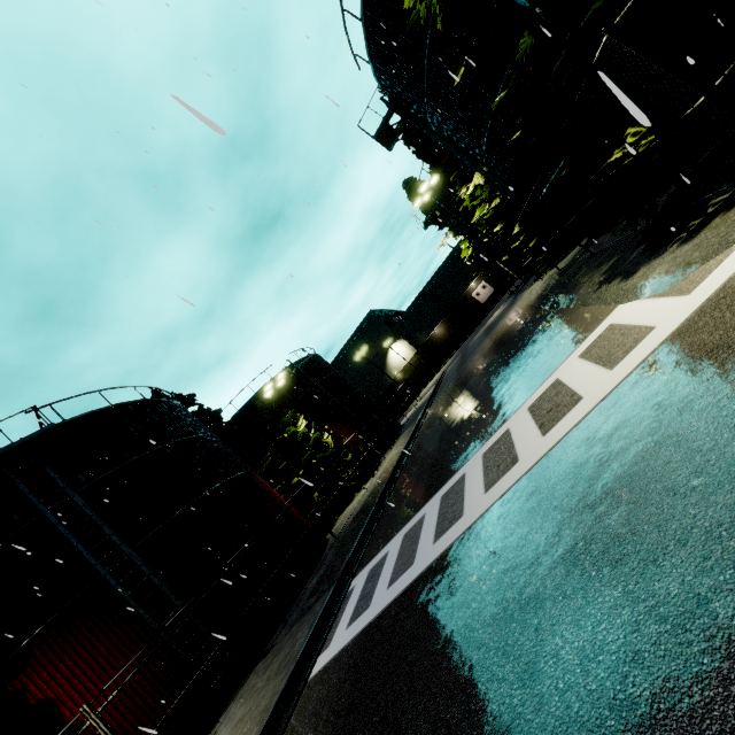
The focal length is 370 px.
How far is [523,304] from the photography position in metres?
23.6

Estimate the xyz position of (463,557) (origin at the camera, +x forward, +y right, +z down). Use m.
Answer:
(5.31, 1.39, 2.75)

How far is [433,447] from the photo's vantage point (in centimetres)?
1416

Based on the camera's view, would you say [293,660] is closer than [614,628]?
No

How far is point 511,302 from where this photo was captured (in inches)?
1320

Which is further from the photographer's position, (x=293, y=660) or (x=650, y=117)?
(x=293, y=660)

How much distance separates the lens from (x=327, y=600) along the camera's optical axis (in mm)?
9492

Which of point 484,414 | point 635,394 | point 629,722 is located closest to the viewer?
point 629,722

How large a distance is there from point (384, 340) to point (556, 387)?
2279 inches

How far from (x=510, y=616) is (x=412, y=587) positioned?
9.54 ft

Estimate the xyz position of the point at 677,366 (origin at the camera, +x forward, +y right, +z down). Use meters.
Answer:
(4.16, 3.50, -0.01)

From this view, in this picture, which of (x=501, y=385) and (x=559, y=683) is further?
(x=501, y=385)

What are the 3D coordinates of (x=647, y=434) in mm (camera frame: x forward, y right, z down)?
(3756, 2858, 687)

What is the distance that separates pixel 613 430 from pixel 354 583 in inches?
311

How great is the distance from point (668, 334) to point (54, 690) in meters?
17.8

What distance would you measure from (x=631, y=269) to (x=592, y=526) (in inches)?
273

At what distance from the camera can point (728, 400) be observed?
3152 mm

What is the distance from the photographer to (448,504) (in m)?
7.62

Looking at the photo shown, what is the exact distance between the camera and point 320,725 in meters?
5.38

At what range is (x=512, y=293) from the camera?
38.8 meters

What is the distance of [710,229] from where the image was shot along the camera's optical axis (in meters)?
5.84

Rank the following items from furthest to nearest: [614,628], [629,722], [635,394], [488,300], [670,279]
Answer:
[488,300], [670,279], [635,394], [614,628], [629,722]

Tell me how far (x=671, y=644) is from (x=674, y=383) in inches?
110
